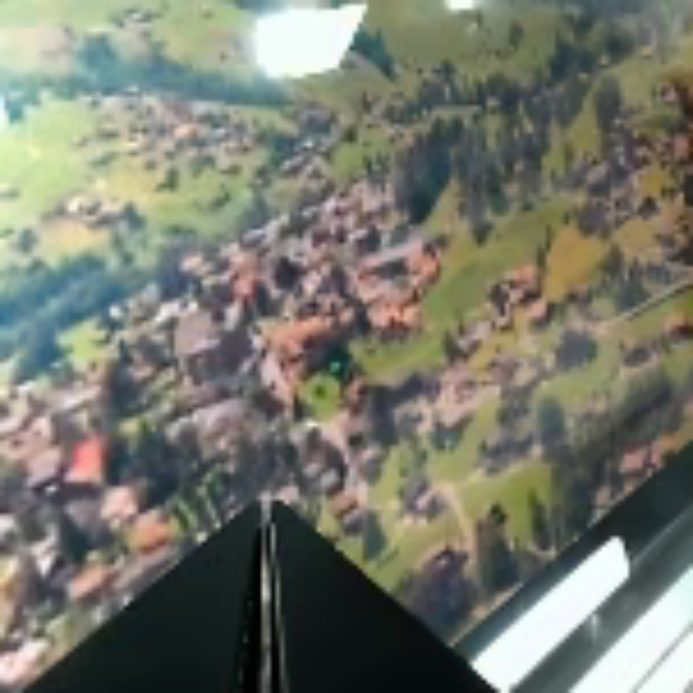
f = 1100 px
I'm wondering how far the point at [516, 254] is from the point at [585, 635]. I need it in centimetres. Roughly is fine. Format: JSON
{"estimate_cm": 25}
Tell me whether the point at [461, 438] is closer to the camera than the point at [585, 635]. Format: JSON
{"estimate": true}
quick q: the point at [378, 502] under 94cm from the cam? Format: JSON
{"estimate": true}
